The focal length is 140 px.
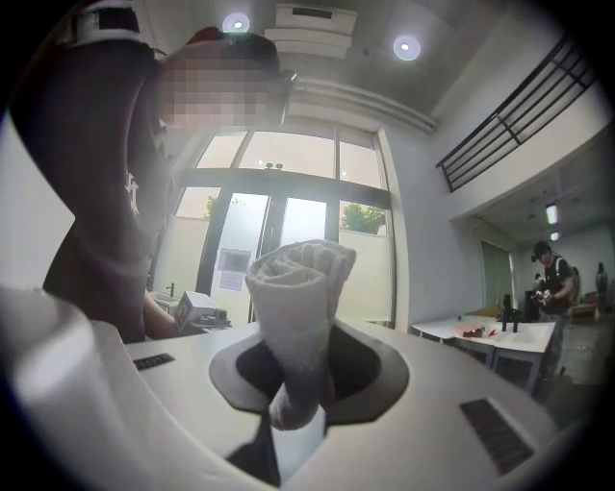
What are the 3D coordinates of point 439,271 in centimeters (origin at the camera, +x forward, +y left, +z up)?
(151.6, -174.8, -34.9)

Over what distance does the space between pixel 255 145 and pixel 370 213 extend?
95.24 inches

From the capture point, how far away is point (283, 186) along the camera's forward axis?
208.6 cm

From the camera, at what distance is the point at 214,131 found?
2256 millimetres

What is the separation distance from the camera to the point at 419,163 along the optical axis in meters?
1.894

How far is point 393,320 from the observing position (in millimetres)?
1621

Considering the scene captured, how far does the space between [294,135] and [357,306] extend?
3.182 meters

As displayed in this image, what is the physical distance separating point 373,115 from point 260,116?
2.330m

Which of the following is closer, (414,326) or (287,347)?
(287,347)

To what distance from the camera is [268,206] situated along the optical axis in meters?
2.035

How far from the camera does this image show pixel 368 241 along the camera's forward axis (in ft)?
6.119

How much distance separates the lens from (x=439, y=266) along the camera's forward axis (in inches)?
60.08

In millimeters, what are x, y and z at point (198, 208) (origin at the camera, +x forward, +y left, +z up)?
(1989, 1741, 582)

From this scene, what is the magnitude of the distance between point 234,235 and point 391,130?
3.409 meters

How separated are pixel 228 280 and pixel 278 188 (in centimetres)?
146.7

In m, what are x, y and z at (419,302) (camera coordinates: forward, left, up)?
(1.452, -1.364, -0.700)

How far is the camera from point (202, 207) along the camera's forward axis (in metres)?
1.996

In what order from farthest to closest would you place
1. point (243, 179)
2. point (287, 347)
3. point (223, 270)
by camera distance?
1. point (243, 179)
2. point (223, 270)
3. point (287, 347)

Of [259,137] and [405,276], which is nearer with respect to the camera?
[405,276]

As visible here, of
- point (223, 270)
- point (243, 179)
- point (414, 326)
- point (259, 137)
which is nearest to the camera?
point (414, 326)

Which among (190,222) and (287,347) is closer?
(287,347)

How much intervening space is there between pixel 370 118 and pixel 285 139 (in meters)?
1.822

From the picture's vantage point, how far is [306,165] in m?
2.280
